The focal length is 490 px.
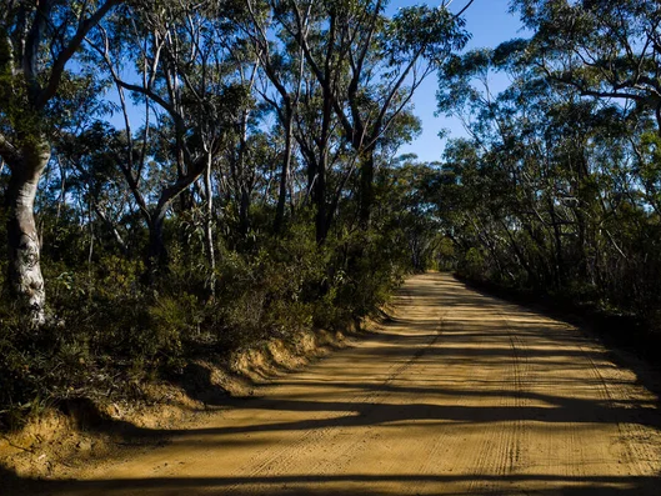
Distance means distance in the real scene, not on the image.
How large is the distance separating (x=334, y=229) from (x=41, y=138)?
995cm

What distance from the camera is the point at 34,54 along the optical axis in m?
6.16

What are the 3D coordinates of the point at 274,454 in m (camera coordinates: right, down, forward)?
(-0.51, 1.87, 4.42)

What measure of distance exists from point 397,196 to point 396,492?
28.3 metres

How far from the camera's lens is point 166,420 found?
5.18m

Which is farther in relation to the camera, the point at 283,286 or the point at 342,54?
the point at 342,54

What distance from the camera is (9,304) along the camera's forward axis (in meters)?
5.02

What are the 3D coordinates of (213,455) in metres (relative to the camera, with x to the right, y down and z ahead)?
(-1.07, 1.88, 4.43)

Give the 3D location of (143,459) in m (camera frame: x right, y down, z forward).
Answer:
(-1.65, 1.86, 4.30)

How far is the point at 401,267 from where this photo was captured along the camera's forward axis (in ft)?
64.7

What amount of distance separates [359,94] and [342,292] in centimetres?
635

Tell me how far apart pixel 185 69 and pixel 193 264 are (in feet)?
19.3

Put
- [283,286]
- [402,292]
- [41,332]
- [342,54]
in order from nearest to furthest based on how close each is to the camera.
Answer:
[41,332]
[283,286]
[342,54]
[402,292]

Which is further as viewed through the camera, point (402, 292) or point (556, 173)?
point (402, 292)

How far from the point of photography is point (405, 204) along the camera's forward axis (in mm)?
40806

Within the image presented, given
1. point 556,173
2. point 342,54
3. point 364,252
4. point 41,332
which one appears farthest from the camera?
point 556,173

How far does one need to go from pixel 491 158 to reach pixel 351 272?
13235mm

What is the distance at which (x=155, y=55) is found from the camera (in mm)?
12101

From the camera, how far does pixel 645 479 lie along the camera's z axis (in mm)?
4014

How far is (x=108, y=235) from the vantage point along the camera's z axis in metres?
19.8

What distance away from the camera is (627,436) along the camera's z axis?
4.96 metres

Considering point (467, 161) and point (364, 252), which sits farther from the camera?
point (467, 161)

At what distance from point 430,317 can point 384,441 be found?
11.2 metres
